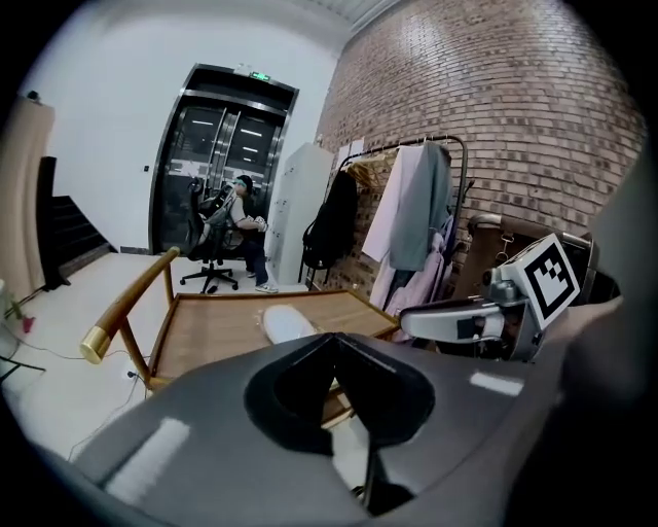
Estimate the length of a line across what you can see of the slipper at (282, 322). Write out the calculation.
Actual size ≈ 10.6 cm
Edge pixels: (262, 328), (304, 317)
Size in the image = √((304 − 262)² + (328 − 317)²) = 43 px
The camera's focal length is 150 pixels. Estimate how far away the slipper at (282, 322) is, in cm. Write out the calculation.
Distance = focal length × actual size / size in the image = 150 × 10.6 / 43 = 37.0 cm
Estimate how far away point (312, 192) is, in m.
1.81
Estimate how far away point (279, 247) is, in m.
2.02
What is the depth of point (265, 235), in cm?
263.3
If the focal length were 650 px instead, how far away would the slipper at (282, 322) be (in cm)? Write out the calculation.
Distance = focal length × actual size / size in the image = 650 × 10.6 / 43 = 160.2 cm
